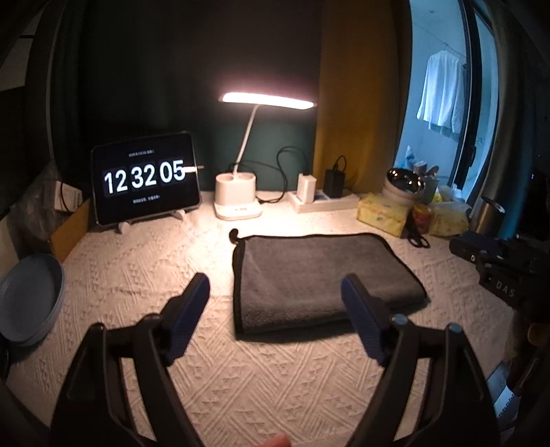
**Question:** What distance is there between the surface at (310, 185) and the surface at (445, 144), in centimetres?
**Answer:** 217.0 cm.

**Question:** Let me know the depth of the surface at (306, 190). (Unit: centimetres)
**Answer:** 47.1 cm.

**Question:** Can you measure the surface at (229, 95) to the surface at (306, 190), in centimetres?
**Answer:** 28.1 cm.

**Question:** How far away from the viewer does the surface at (419, 206) sit, in centimetres?
**Answer:** 44.0 cm.

**Question:** What's the z-distance of the surface at (310, 185) from the camera, in centimetres?
**Answer:** 46.7 cm.

**Question:** Depth of the surface at (229, 95) from the viewer, in centimetres?
**Answer:** 24.8 cm.

**Question:** Which one is closer up, the surface at (141, 173) or the surface at (241, 300)?
**Answer:** The surface at (241, 300).

**Question:** What's the z-distance of the surface at (445, 144) from the camera, in centimetres?
**Answer:** 155.2 cm.

